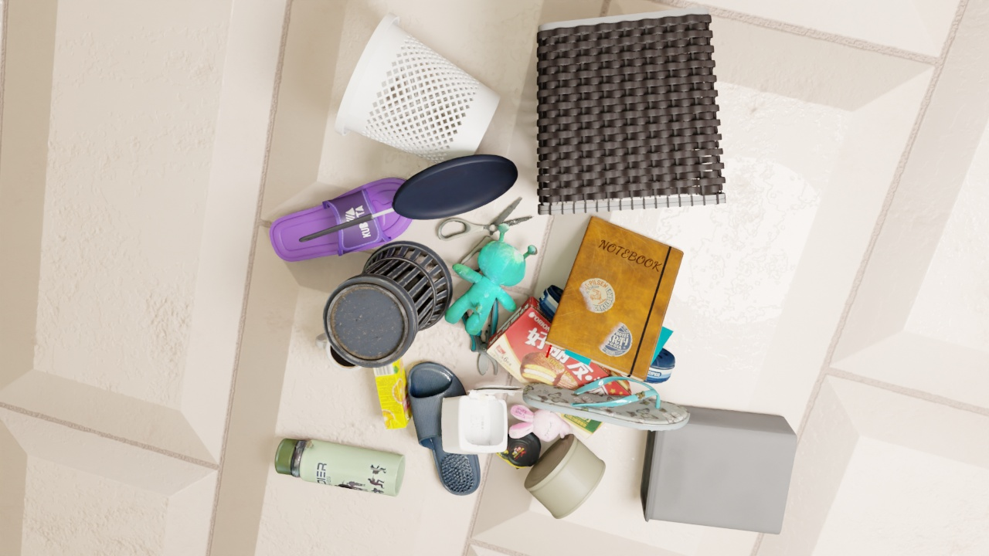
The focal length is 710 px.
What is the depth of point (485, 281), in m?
1.135
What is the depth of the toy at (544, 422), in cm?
123.2
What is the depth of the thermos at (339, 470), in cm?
129.6
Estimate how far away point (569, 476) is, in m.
1.177
